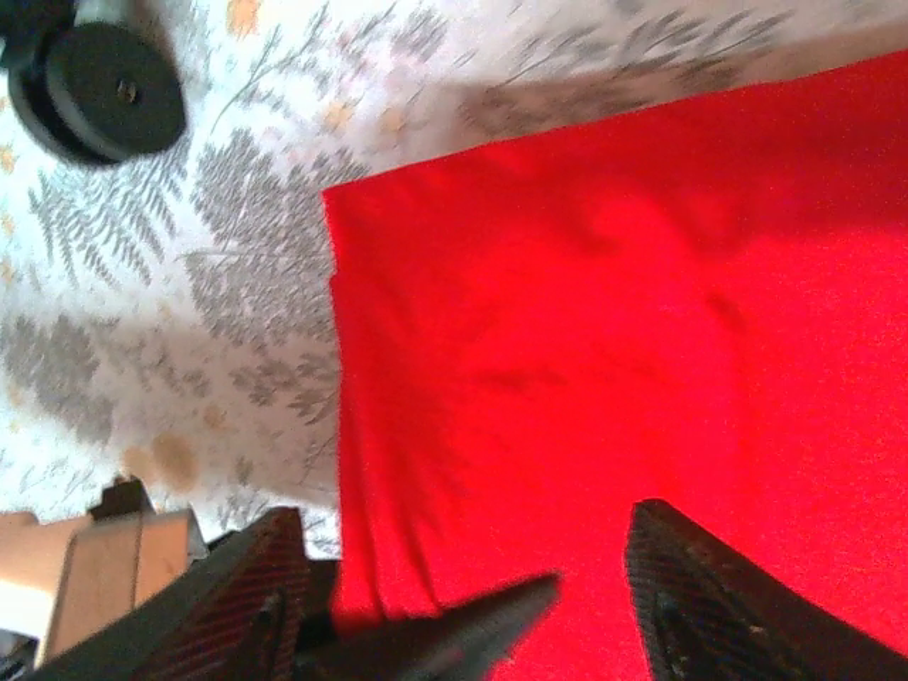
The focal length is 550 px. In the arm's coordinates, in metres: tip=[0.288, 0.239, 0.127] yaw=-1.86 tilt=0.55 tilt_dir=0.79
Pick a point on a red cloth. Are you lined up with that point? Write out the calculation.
Red cloth: pixel (598, 318)
Spot straight below the gripper: (604, 389)
Gap right in the picture: about -0.003 m
Gap up in the picture: about 0.022 m
Picture right, in the arm's axes = (cos(yaw), sin(yaw)) = (cos(-1.86), sin(-1.86)) = (-0.285, -0.958)
Picture up, in the arm's axes = (-sin(yaw), cos(yaw)) = (0.958, -0.285)
Move = gap right * picture right + gap up * picture up = -0.003 * (-0.285, -0.958) + 0.022 * (0.958, -0.285) = (0.022, -0.003) m
Target = tip + move = (0.288, 0.239) + (0.022, -0.003) = (0.310, 0.236) m
Distance to move = sqrt(0.022^2 + (-0.003)^2) = 0.022 m
Lined up (within 0.02 m)? 0.022 >= 0.02, so no
